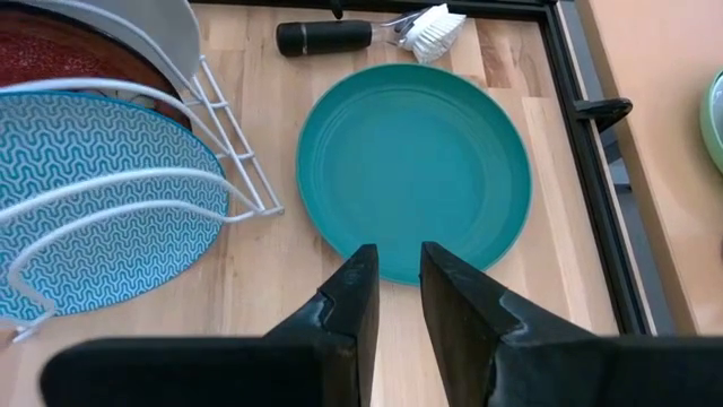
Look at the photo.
From where the picture was taken, the surface at 388,26 is about 0.46 meters away.
Measured from the camera, the surface at 638,69 is 0.52 meters away.
The surface at 505,105 is at a depth of 0.47 meters.
The surface at 388,26 lies at a distance from the surface at 22,367 of about 0.51 meters.
